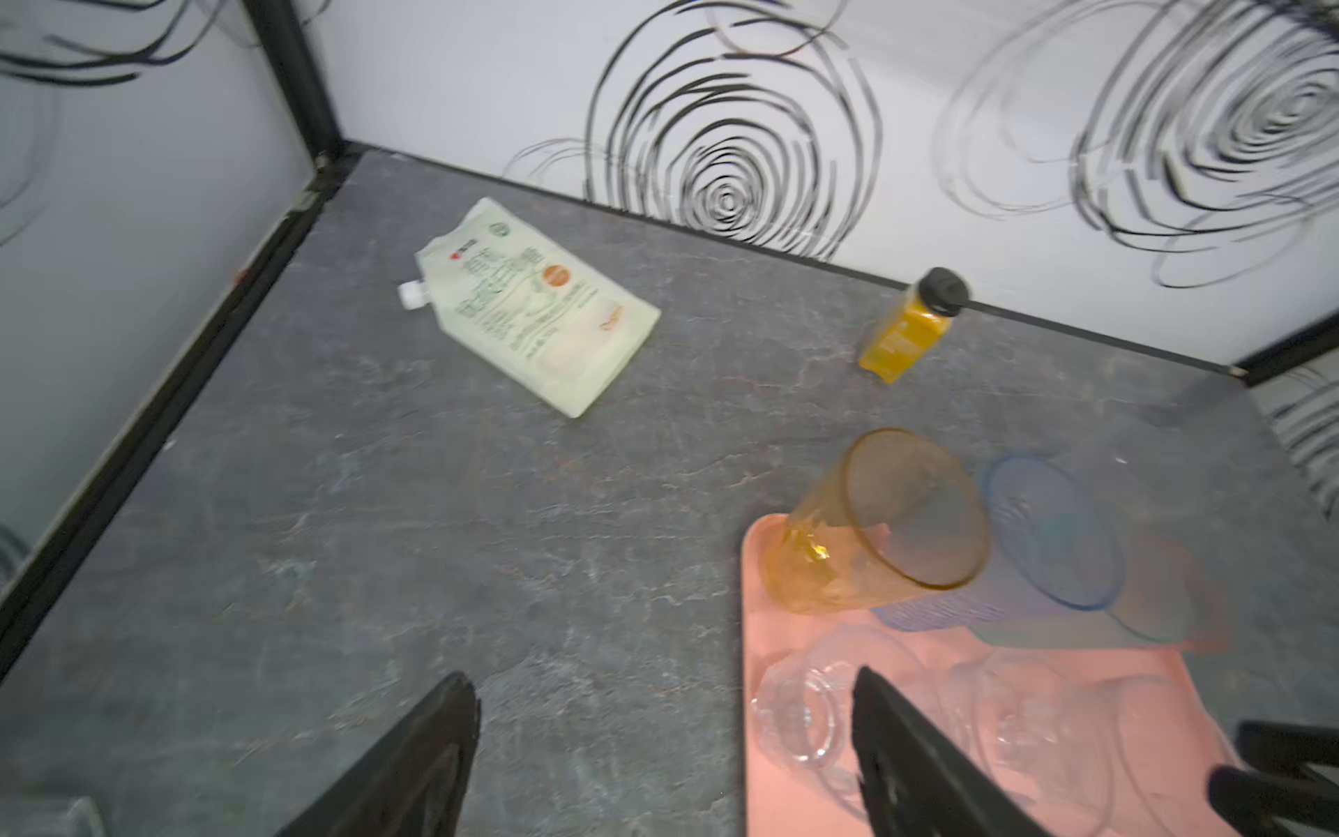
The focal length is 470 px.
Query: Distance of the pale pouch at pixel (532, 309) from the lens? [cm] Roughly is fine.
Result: 41
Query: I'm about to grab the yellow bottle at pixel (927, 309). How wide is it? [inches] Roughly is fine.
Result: 2
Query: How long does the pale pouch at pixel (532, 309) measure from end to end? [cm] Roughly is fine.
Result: 21
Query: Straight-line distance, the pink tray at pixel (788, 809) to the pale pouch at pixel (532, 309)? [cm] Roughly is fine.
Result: 39
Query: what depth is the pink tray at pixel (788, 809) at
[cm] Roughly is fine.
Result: 29
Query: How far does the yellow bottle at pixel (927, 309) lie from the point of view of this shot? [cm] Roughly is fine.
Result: 40
